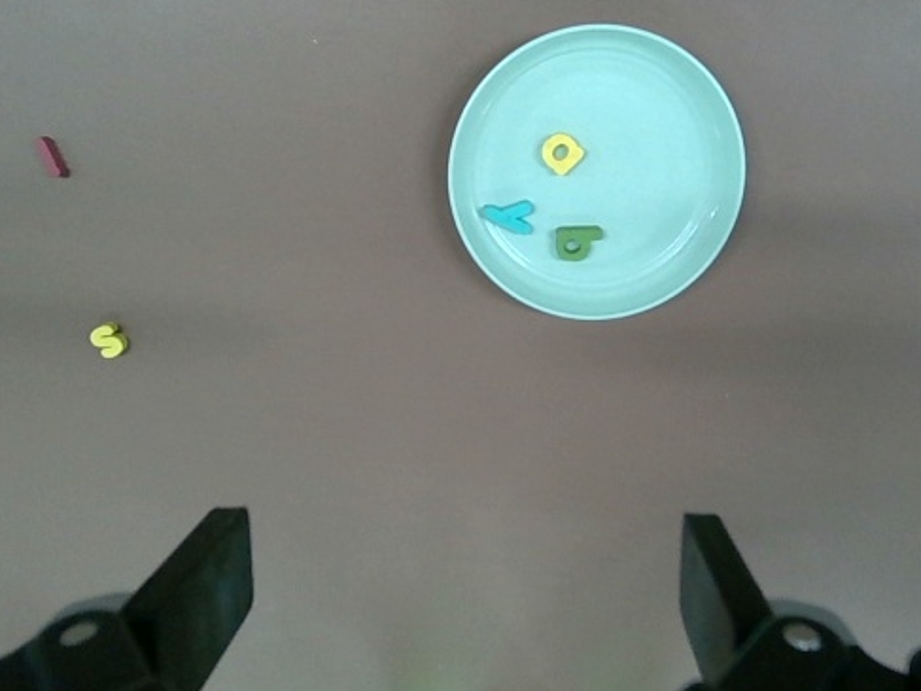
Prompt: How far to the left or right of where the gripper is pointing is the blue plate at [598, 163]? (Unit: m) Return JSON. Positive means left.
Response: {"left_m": -0.067}

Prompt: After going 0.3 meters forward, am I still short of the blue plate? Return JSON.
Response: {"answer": true}

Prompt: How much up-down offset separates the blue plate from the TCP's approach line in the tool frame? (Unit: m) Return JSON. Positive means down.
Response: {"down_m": -0.087}

